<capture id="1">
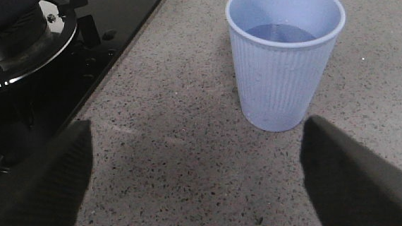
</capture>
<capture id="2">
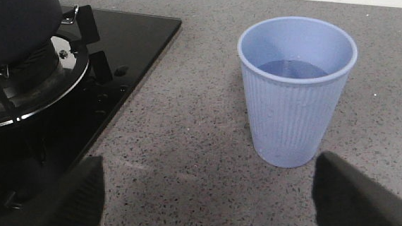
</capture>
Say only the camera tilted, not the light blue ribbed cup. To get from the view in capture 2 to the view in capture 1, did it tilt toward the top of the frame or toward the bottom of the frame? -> toward the bottom of the frame
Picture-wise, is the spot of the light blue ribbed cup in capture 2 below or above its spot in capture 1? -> below
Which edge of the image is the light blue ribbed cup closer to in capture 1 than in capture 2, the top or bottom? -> top
